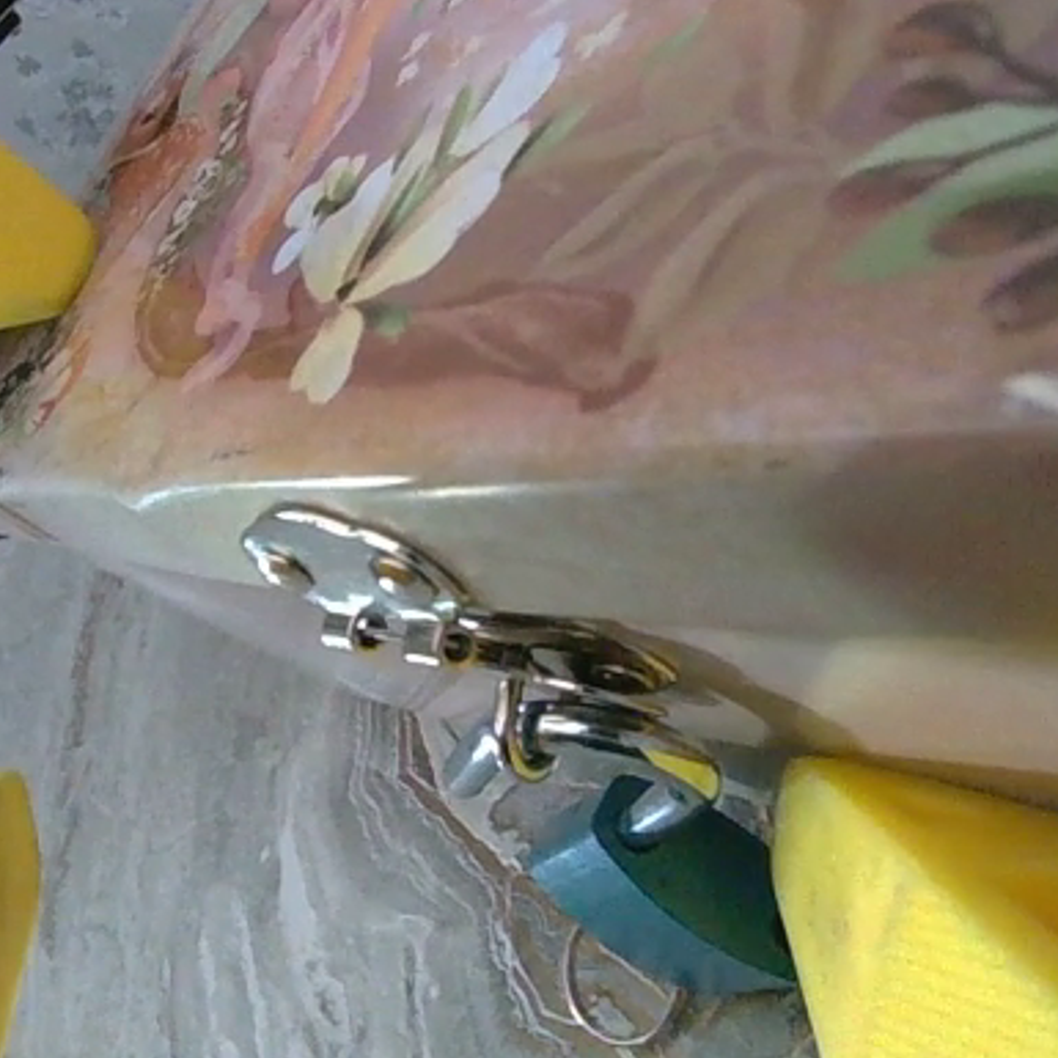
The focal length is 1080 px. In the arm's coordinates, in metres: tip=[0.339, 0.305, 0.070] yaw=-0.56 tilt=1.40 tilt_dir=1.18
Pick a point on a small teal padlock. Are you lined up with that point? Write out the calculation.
Small teal padlock: pixel (680, 878)
Spot straight below the gripper: (616, 927)
Offset right in the image: about 0.008 m
Offset up in the image: about 0.003 m
Image right, in the arm's axes = (cos(yaw), sin(yaw)) = (cos(-0.56), sin(-0.56)) = (0.847, -0.531)
Image up, in the arm's axes = (-sin(yaw), cos(yaw)) = (0.531, 0.847)
Move = offset right * image right + offset up * image up = 0.008 * (0.847, -0.531) + 0.003 * (0.531, 0.847) = (0.008, -0.002) m
Goal = tip + move = (0.339, 0.305) + (0.008, -0.002) = (0.347, 0.303) m
Distance to move = sqrt(0.008^2 + (-0.002)^2) = 0.008 m
Lined up (within 0.02 m)? 0.008 < 0.02, so yes
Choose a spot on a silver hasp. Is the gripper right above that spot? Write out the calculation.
Silver hasp: pixel (405, 575)
Spot straight below the gripper: (616, 927)
Offset right in the image: about 0.022 m (as if seen from straight overhead; perspective puts the point's pixel left of the landing spot)
Offset up in the image: about 0.001 m
Image right, in the arm's axes = (cos(yaw), sin(yaw)) = (cos(-0.56), sin(-0.56)) = (0.847, -0.531)
Image up, in the arm's axes = (-sin(yaw), cos(yaw)) = (0.531, 0.847)
Move = offset right * image right + offset up * image up = 0.022 * (0.847, -0.531) + 0.001 * (0.531, 0.847) = (0.019, -0.011) m
Goal = tip + move = (0.339, 0.305) + (0.019, -0.011) = (0.358, 0.294) m
Distance to move = sqrt(0.019^2 + (-0.011)^2) = 0.022 m
Lined up (within 0.02 m)? 0.022 >= 0.02, so no
